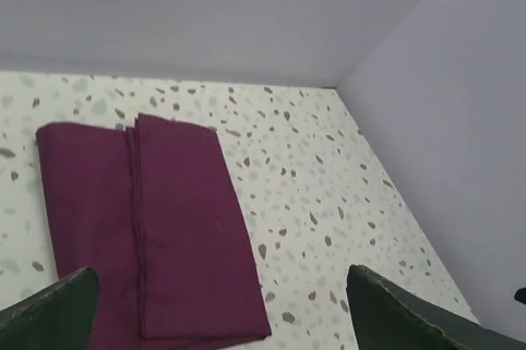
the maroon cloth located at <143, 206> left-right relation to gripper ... Left
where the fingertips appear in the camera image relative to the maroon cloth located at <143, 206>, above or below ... Below
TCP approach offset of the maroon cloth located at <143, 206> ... 26.4 cm
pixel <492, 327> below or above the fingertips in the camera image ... Below
